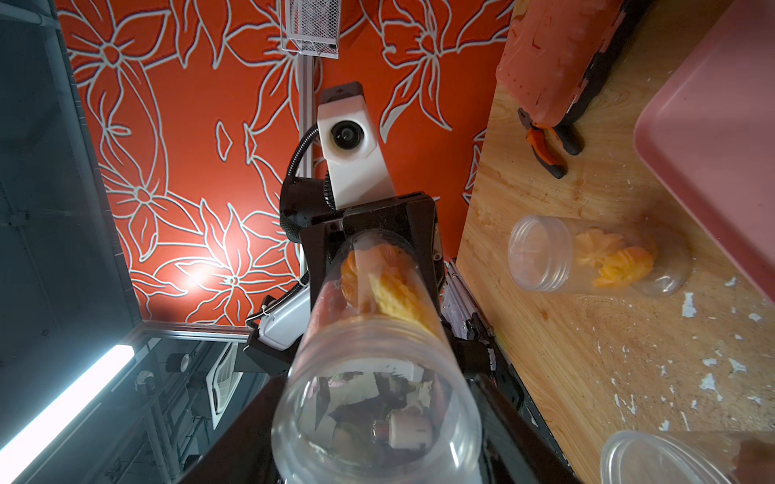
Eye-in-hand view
If the gripper was sweeping rightward in the camera view to line up with the jar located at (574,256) and stopped now, which describes its error, stopped short or overshot?
Answer: stopped short
Seen from the camera, to align the gripper with the jar, should I move the gripper right or left?
Answer: right
